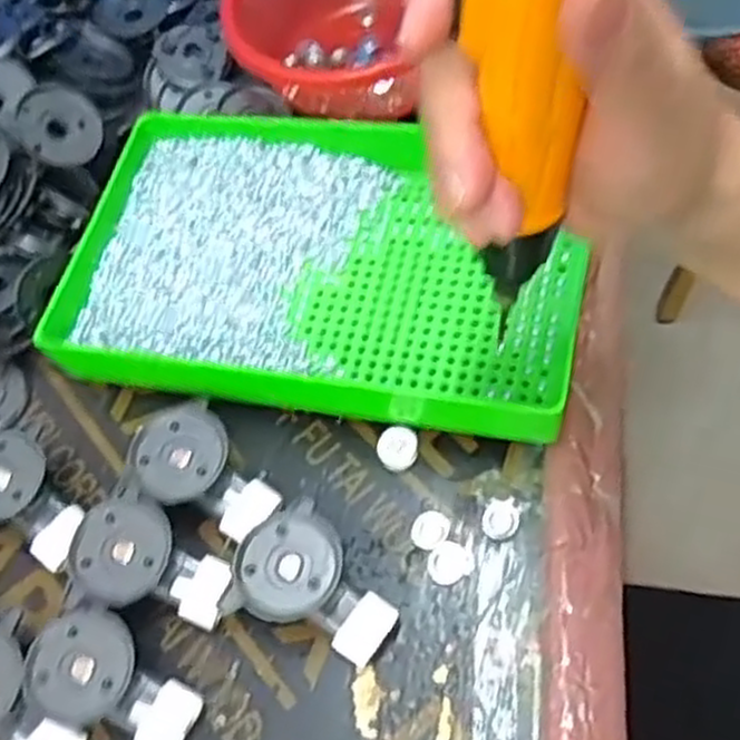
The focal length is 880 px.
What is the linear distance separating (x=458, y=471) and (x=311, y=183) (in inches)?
6.68

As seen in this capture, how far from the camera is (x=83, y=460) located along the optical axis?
0.419m

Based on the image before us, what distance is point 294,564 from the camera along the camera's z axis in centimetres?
34.9

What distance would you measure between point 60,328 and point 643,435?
0.928m

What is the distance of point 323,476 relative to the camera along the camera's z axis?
0.398 m

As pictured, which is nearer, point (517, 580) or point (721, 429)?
point (517, 580)

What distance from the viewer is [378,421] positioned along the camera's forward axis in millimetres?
394

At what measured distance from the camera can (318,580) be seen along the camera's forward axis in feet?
1.130

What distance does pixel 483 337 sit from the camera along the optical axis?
401 mm

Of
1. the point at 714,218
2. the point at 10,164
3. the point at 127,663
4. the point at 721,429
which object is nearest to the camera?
the point at 714,218

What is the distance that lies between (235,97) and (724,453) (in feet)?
2.913

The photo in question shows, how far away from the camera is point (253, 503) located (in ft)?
1.249

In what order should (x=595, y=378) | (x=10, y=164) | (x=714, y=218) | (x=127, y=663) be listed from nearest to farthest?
(x=714, y=218), (x=127, y=663), (x=595, y=378), (x=10, y=164)

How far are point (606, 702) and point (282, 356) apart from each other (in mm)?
204

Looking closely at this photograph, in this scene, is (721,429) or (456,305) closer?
(456,305)

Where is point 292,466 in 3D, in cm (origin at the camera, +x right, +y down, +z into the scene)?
(-3.6, 4.5, 40.4)

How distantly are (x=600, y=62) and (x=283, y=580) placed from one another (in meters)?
0.221

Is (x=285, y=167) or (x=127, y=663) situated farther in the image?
(x=285, y=167)

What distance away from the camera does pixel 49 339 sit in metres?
0.409

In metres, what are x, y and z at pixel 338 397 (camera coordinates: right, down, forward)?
(-0.014, 0.012, 0.381)

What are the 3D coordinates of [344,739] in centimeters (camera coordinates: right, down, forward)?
(-1.0, 14.6, 33.7)

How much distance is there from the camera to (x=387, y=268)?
43.3cm

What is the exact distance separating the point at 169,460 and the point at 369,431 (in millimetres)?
90
